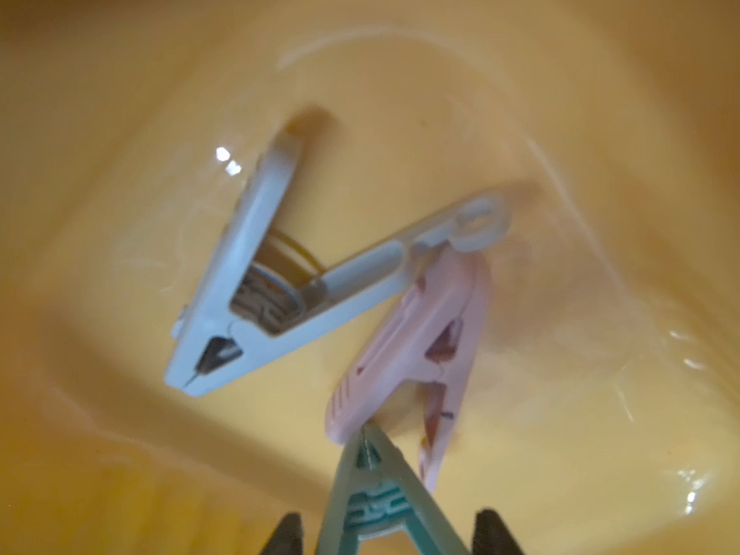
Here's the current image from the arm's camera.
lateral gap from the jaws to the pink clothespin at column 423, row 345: 0.7 centimetres to the right
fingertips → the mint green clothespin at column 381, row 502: 0.6 centimetres
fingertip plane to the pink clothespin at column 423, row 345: 1.9 centimetres
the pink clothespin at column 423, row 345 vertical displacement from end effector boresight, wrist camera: 3.2 centimetres up
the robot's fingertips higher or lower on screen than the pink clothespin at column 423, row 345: lower
